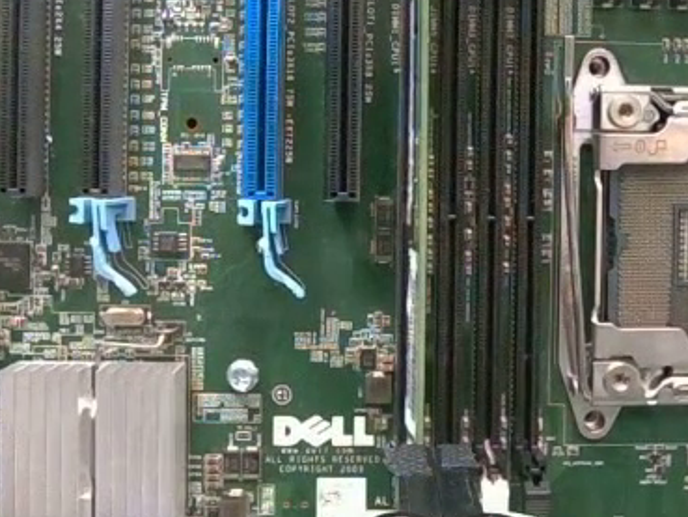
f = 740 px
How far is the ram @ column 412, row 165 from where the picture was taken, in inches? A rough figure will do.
7 inches
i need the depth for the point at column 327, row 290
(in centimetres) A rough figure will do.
20 centimetres
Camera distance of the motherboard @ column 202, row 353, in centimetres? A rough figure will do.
20 centimetres
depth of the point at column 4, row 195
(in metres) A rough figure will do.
0.20 metres
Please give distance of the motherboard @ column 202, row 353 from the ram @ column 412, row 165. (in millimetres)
76 millimetres
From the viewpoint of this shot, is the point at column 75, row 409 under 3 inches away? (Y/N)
N
